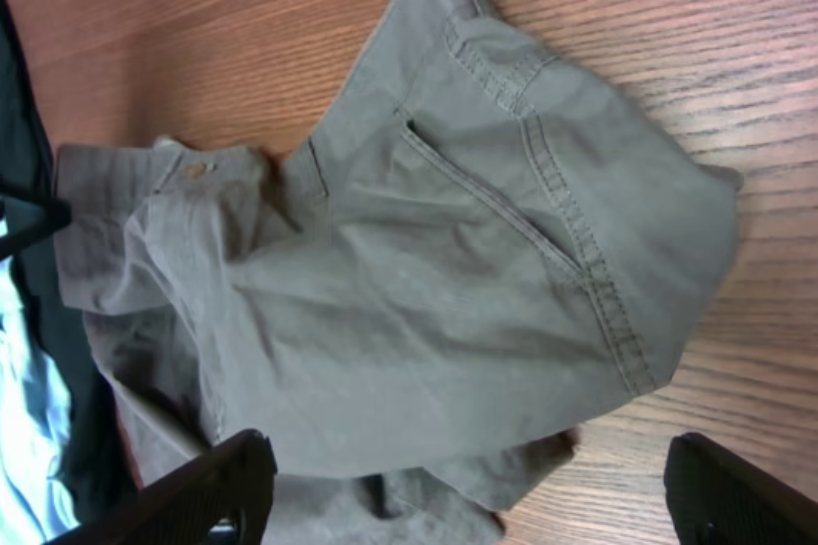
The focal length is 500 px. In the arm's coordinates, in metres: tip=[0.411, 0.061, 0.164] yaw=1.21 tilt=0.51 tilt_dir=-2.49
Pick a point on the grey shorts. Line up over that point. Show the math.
Grey shorts: at (413, 297)
Going straight down, the gripper lands at: (610, 302)
Error right in the picture ≈ -0.086 m
Error up in the picture ≈ -0.001 m
Picture right, in the arm's axes = (cos(yaw), sin(yaw)) = (cos(1.21), sin(1.21)) = (0.353, 0.936)
Picture up, in the arm's axes = (-sin(yaw), cos(yaw)) = (-0.936, 0.353)
Move = error right × picture right + error up × picture up = -0.086 × (0.353, 0.936) + (-0.001) × (-0.936, 0.353) = (-0.029, -0.081) m
Target = tip + move = (0.411, 0.061) + (-0.029, -0.081) = (0.382, -0.020) m
Length of the move = √((-0.029)² + (-0.081)²) = 0.086 m
Lined up before moving (within 0.02 m)? 0.086 ≥ 0.02, so no
